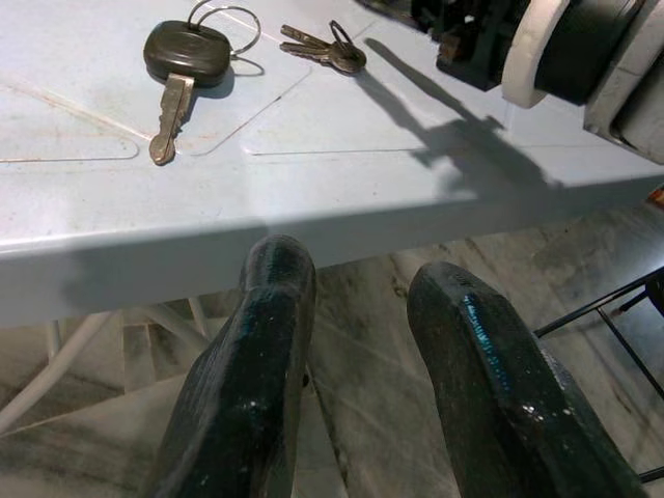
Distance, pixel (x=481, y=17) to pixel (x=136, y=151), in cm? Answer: It comes to 14.4 cm.
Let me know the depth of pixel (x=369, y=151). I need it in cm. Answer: I'd estimate 21.7 cm.
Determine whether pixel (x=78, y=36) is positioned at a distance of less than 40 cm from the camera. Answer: yep
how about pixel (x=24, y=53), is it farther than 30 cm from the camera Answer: nope
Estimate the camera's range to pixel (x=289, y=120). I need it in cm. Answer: Around 20.9 cm.
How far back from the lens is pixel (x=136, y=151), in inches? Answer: That's 6.4 in.
